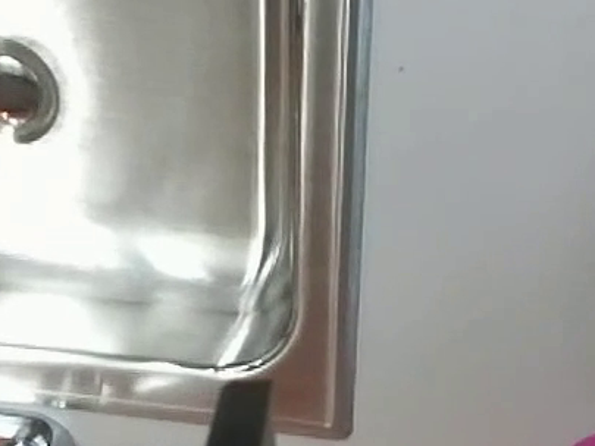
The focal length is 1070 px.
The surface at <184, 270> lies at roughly 67.2 centimetres from the camera.
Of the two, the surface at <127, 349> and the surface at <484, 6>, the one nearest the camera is the surface at <484, 6>.
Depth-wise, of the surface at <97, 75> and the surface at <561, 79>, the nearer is the surface at <561, 79>.
